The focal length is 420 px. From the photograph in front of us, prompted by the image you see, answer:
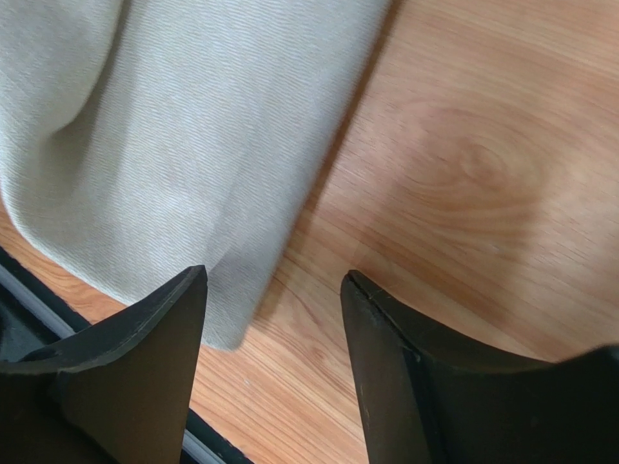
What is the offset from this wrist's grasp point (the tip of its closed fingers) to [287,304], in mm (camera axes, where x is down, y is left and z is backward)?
(13, -3, -19)

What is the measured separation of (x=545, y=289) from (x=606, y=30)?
7.1cm

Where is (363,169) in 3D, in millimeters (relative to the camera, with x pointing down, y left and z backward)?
(-21, -18, -143)

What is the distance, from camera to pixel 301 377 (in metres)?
0.173

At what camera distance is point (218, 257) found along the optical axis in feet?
0.530

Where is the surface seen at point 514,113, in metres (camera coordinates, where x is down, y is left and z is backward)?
(-0.034, -0.058, -0.122)

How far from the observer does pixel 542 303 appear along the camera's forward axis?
13.1 cm

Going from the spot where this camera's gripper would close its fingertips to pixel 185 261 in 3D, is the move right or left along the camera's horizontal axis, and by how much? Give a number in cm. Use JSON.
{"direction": "left", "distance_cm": 3.8}

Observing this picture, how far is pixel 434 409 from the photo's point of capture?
0.220 ft

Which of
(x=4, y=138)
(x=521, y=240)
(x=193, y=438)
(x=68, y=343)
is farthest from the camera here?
(x=193, y=438)

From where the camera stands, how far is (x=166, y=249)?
168 mm

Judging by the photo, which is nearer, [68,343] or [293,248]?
[68,343]

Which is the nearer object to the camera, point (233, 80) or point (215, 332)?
point (233, 80)

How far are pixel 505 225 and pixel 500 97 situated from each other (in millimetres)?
37

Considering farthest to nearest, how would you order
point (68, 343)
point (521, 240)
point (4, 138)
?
point (4, 138)
point (521, 240)
point (68, 343)

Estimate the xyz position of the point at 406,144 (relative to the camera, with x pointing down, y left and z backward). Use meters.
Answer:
(-0.028, -0.031, -0.135)

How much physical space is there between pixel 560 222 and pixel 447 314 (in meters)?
0.044

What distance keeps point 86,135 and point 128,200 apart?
1.31 inches

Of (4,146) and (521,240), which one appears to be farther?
(4,146)

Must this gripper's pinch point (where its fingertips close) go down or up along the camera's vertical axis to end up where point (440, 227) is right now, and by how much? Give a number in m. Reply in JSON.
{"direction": "up", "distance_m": 0.018}

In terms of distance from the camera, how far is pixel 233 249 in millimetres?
159

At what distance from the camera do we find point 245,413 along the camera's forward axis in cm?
19.1

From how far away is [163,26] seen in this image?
152 mm

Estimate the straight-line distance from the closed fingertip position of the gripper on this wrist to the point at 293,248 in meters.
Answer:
0.017

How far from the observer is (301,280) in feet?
0.534

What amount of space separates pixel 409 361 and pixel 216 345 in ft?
0.359
